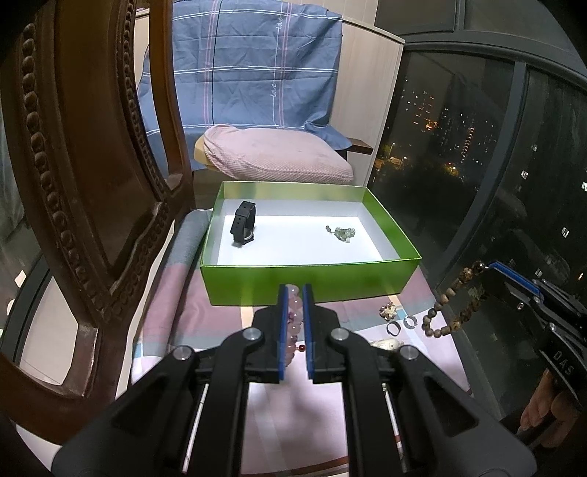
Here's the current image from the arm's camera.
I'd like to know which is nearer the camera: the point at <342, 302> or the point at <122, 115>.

The point at <122, 115>.

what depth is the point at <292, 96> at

Roughly 929 millimetres.

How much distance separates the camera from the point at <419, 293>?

Roughly 310 millimetres.

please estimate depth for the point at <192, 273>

Roughly 293 millimetres.

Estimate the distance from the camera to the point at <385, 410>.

Roughly 43 millimetres.

